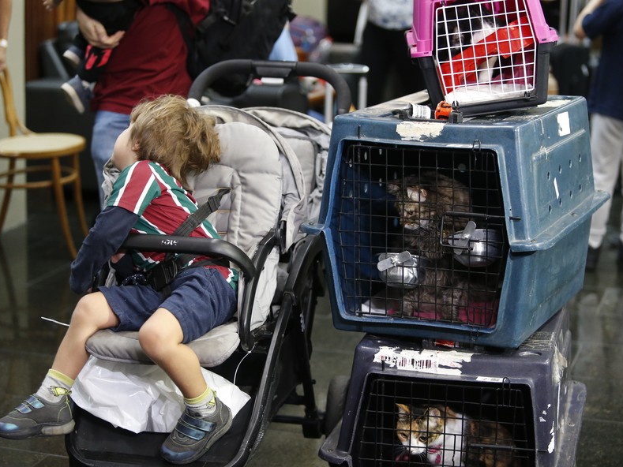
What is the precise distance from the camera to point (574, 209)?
2514mm

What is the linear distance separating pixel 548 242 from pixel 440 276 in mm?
317

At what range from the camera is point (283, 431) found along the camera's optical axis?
3.14 meters

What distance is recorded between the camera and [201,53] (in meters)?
3.51

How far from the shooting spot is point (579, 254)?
267 centimetres

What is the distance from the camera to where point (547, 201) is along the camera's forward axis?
2282 mm

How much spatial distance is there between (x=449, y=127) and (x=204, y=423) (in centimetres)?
92

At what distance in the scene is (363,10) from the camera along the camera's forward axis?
24.1 ft

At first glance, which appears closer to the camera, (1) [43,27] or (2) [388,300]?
(2) [388,300]

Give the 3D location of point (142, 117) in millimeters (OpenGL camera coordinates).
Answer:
(-454, 313, -2484)

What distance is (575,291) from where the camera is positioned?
8.84ft

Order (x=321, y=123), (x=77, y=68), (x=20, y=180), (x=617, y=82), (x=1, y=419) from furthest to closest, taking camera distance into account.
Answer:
(x=20, y=180)
(x=617, y=82)
(x=77, y=68)
(x=321, y=123)
(x=1, y=419)

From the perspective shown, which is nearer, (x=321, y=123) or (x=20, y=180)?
(x=321, y=123)

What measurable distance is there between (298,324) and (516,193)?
2.57ft

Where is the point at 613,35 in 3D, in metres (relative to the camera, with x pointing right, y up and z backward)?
(1.51, 0.99, -4.61)

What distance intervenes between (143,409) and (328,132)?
104cm

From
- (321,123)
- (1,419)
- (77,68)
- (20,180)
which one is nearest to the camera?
(1,419)

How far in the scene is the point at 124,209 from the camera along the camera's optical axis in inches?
90.7

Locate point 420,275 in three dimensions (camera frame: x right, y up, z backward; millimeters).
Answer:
(279, -108, -2361)

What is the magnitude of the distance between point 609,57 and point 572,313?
1354 mm

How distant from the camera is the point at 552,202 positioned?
7.62ft

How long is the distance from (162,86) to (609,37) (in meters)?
2.42

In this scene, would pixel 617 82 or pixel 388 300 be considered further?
pixel 617 82
